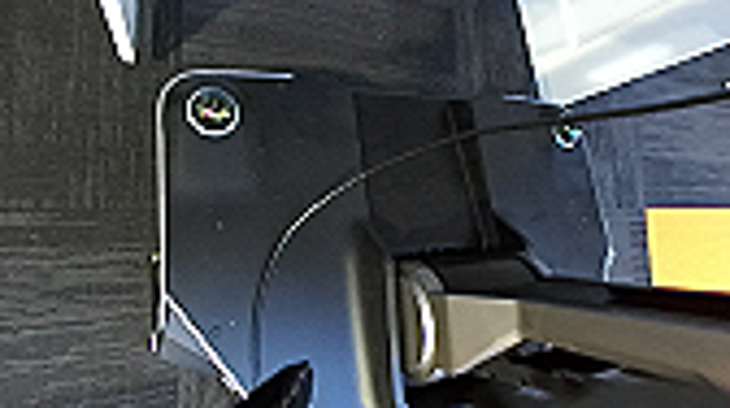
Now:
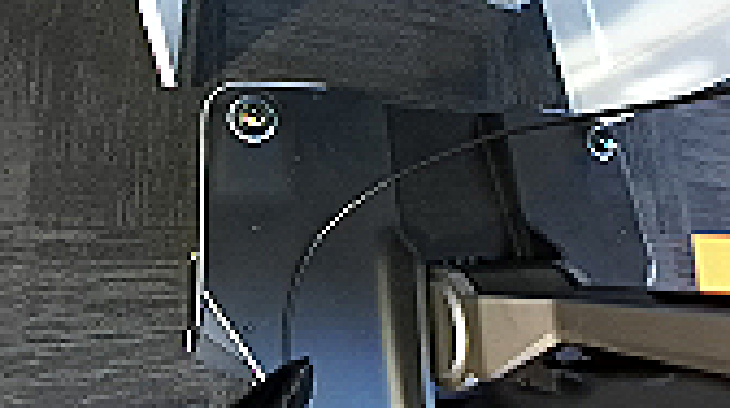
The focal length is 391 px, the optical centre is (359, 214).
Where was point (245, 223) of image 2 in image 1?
[209, 220]
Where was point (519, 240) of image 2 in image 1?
[485, 230]
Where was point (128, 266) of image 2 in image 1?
[85, 251]
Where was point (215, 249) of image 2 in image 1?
[176, 251]
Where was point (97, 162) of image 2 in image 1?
[45, 141]
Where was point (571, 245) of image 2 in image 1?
[536, 235]
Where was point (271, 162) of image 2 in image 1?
[235, 156]
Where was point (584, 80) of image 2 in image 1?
[552, 64]
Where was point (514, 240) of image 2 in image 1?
[481, 230]
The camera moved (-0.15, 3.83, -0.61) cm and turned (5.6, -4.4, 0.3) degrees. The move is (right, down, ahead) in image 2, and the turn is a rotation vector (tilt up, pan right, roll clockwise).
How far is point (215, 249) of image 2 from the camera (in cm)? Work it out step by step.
Same point in image 1: (176, 251)
Lens distortion: small
With the camera's turn undone = (176, 251) rotated by (-5.6, 4.4, -0.3) degrees = (209, 289)
Shift in y = 289 - 249 = 40 px
Pixels from centre = 289 - 214 = 75 px
Depth = (focal length * move down - pixels from centre * move ahead) / shift = (391 * 3.83 - 75 * (-0.61)) / 40 = (1497.53 - (-45.75)) / 40 = 1543.28 / 40 = 38.6 cm
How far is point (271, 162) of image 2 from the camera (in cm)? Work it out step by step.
Same point in image 1: (235, 156)
Lens distortion: small
With the camera's turn undone = (235, 156) rotated by (-5.6, 4.4, -0.3) degrees = (268, 196)
Shift in y = 196 - 162 = 34 px
Pixels from centre = 196 - 214 = -18 px
Depth = (focal length * move down - pixels from centre * move ahead) / shift = (391 * 3.83 - (-18) * (-0.61)) / 34 = (1497.53 - 10.98) / 34 = 1486.55 / 34 = 43.7 cm
